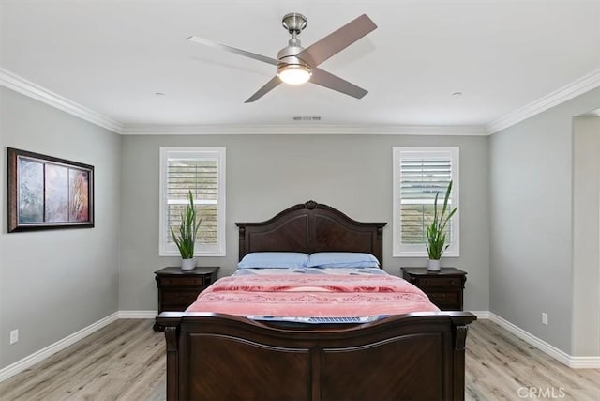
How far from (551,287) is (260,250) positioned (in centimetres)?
335

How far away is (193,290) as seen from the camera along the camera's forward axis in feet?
14.3

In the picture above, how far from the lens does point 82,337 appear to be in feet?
13.4

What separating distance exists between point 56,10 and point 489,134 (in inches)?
195

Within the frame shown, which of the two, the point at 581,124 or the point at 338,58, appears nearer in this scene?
the point at 338,58

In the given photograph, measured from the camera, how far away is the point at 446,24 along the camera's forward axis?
2201mm

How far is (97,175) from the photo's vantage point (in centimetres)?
440

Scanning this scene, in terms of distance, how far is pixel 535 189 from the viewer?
3879 millimetres

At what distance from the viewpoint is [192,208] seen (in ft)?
15.6

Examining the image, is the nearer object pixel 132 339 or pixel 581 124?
pixel 581 124

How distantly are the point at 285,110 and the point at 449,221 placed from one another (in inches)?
108

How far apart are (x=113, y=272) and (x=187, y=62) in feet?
10.8

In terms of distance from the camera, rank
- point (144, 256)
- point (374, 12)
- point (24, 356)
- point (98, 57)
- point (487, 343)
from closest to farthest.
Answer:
1. point (374, 12)
2. point (98, 57)
3. point (24, 356)
4. point (487, 343)
5. point (144, 256)

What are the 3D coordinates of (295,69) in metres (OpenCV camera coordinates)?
(-0.02, -0.74, 1.97)

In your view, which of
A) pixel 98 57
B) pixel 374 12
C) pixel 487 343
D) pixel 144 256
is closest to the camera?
pixel 374 12

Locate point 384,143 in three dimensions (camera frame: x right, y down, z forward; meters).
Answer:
(1.19, -0.80, 4.91)

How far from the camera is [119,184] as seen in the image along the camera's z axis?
16.1ft

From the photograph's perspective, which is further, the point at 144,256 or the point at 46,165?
the point at 144,256

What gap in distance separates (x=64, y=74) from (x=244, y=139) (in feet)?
7.44

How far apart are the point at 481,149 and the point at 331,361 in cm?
395

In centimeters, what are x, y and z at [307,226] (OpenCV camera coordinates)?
(10, 36, 476)

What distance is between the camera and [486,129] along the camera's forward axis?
485 cm

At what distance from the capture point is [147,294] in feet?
15.9
